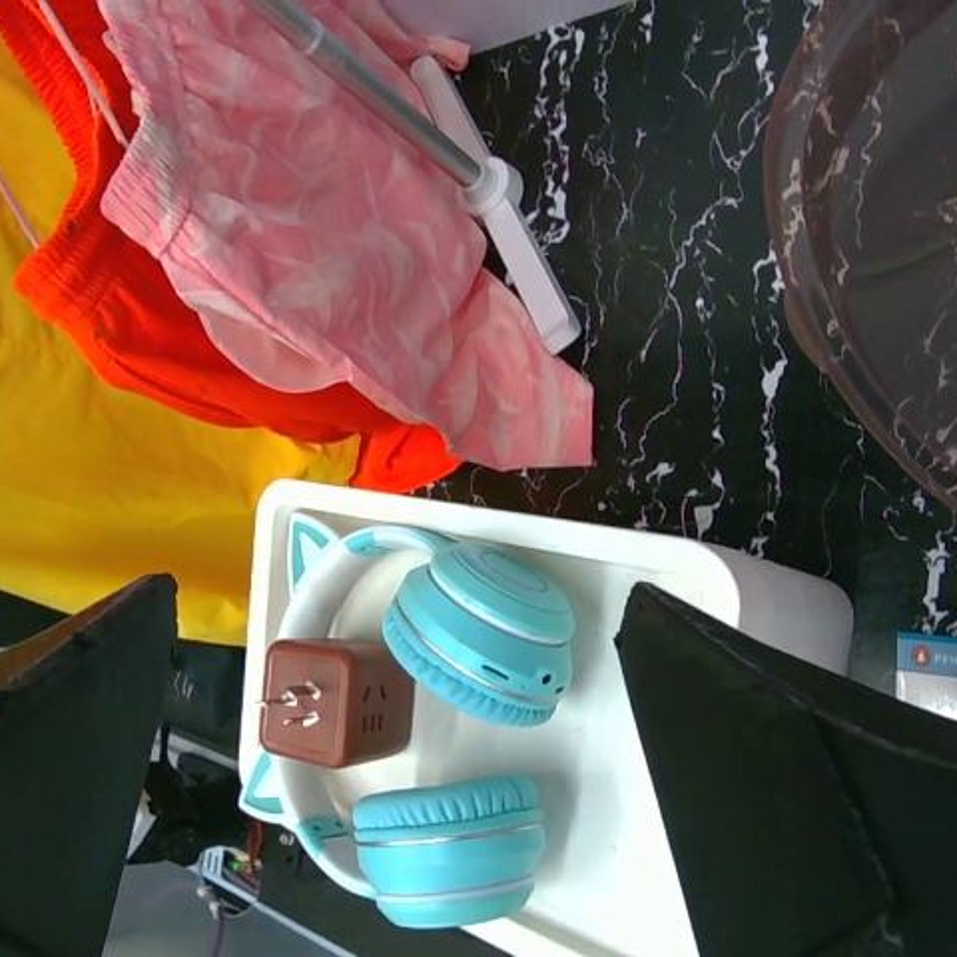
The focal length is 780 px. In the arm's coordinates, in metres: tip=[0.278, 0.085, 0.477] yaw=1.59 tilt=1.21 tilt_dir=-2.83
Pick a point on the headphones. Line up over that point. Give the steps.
Headphones: at (445, 856)
Where the gripper would land: (821, 647)
Offset right in the image ≈ -0.093 m
Offset up in the image ≈ -0.085 m
Image right, in the arm's axes = (cos(yaw), sin(yaw)) = (cos(1.59), sin(1.59)) = (-0.019, 1.000)
Image up, in the arm's axes = (-sin(yaw), cos(yaw)) = (-1.000, -0.019)
Move = offset right * image right + offset up * image up = -0.093 * (-0.019, 1.000) + (-0.085) * (-1.000, -0.019) = (0.087, -0.091) m
New position = tip + move = (0.278, 0.085) + (0.087, -0.091) = (0.365, -0.006) m
Distance to move = sqrt(0.087^2 + (-0.091)^2) = 0.126 m
Lined up before moving (within 0.02 m)? 0.126 >= 0.02, so no
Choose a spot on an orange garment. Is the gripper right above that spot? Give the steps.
Orange garment: at (96, 284)
Where the gripper would land: (821, 647)
Offset right in the image ≈ -0.306 m
Offset up in the image ≈ 0.212 m
Image right, in the arm's axes = (cos(yaw), sin(yaw)) = (cos(1.59), sin(1.59)) = (-0.019, 1.000)
Image up, in the arm's axes = (-sin(yaw), cos(yaw)) = (-1.000, -0.019)
Move = offset right * image right + offset up * image up = -0.306 * (-0.019, 1.000) + 0.212 * (-1.000, -0.019) = (-0.206, -0.310) m
New position = tip + move = (0.278, 0.085) + (-0.206, -0.310) = (0.072, -0.225) m
Distance to move = sqrt((-0.206)^2 + (-0.310)^2) = 0.372 m
Lined up (within 0.02 m)? 0.372 >= 0.02, so no
